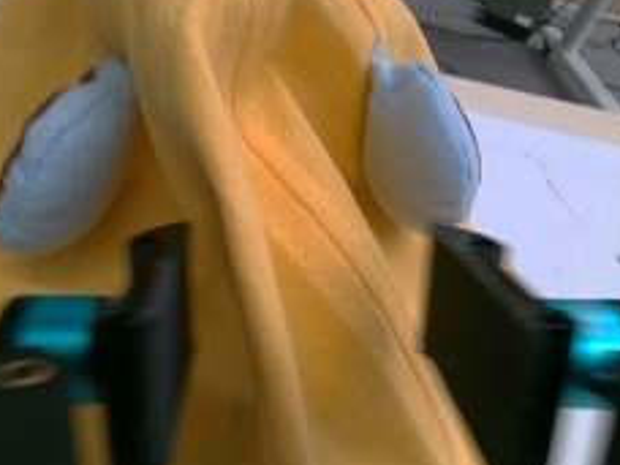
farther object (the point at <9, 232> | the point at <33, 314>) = the point at <9, 232>
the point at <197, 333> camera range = 88 millimeters
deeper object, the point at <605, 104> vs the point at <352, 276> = the point at <605, 104>
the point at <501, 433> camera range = 82 millimeters
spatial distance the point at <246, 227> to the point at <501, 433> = 46 millimeters
